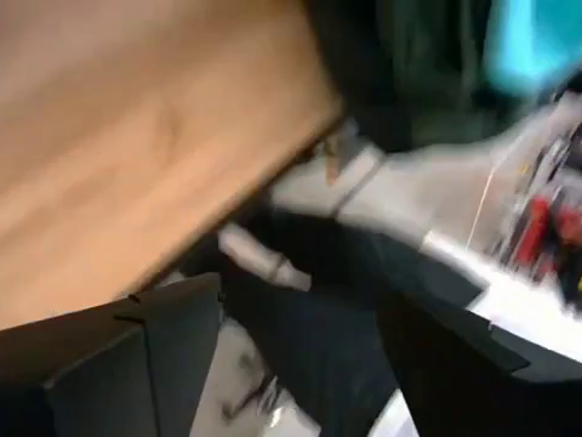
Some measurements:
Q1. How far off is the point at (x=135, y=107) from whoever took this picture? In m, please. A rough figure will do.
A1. 0.19

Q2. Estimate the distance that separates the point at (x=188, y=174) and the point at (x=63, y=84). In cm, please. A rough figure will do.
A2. 9

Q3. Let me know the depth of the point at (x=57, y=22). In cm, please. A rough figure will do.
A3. 15

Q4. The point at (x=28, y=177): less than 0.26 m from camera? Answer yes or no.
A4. Yes.

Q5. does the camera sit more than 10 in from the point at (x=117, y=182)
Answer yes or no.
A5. No.

